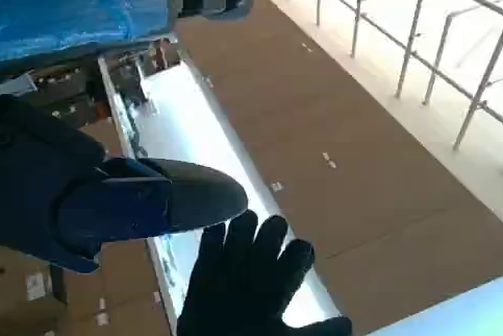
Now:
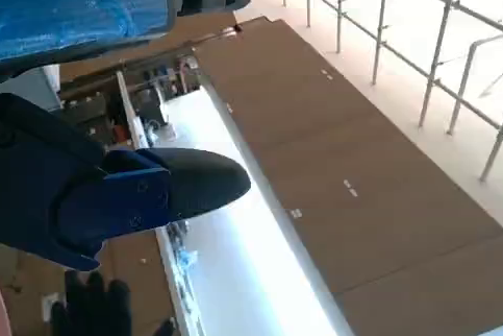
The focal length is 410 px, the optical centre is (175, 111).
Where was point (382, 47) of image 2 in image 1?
[361, 19]
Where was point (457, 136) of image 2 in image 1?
[432, 106]
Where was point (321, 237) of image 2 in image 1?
[301, 209]
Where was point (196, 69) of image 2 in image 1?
[176, 44]
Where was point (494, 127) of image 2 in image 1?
[467, 97]
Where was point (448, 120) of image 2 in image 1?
[424, 91]
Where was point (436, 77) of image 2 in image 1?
[413, 49]
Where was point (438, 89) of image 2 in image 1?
[415, 60]
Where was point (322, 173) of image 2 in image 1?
[302, 146]
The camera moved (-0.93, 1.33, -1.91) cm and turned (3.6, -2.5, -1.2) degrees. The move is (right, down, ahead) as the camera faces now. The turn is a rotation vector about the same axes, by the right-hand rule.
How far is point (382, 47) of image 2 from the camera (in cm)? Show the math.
In image 1: (361, 19)
Lens distortion: small
Corrected for the turn = (361, 19) rotated by (-3.6, 2.5, 1.2) degrees = (382, 48)
Disparity in y = 48 - 47 = 1 px, too small to triangulate
Depth ≈ 338.6 cm
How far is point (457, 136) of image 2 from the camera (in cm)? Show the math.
In image 1: (432, 106)
Lens distortion: small
Corrected for the turn = (432, 106) rotated by (-3.6, 2.5, 1.2) degrees = (458, 138)
Disparity in y = 138 - 136 = 2 px, too small to triangulate
Depth ≈ 269.4 cm
